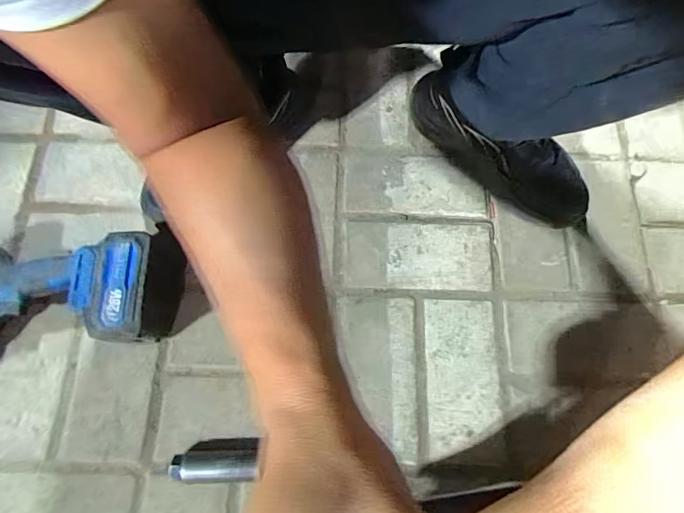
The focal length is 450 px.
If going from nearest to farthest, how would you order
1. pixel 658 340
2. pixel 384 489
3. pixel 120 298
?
pixel 384 489 → pixel 120 298 → pixel 658 340

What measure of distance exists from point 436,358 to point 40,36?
1.517ft

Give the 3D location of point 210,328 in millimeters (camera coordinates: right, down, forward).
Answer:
(-157, 86, 546)

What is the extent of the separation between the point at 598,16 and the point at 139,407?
1.817 feet

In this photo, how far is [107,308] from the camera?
45.7 cm

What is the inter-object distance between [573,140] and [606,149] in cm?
4.7

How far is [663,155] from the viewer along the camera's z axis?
626 millimetres

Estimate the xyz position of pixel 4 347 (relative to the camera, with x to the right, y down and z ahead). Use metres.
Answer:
(-0.375, 0.100, 0.510)

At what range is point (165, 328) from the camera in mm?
510

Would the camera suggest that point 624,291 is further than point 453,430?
Yes

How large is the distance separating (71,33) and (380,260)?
15.83 inches

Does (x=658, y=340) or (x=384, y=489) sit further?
(x=658, y=340)

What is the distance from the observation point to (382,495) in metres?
0.166

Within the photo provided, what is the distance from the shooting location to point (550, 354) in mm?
534

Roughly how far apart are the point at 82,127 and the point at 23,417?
1.229 feet

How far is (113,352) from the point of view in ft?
1.748

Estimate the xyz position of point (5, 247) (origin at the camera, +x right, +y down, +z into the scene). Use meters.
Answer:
(-0.393, -0.010, 0.537)

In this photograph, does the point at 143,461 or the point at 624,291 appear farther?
the point at 624,291

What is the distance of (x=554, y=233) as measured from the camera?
58.5cm

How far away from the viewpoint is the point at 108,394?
0.507 m

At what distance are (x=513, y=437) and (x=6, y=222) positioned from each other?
66.2 cm

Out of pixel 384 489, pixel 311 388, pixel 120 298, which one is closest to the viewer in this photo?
pixel 384 489

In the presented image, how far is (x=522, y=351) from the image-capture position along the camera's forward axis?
1.755 feet
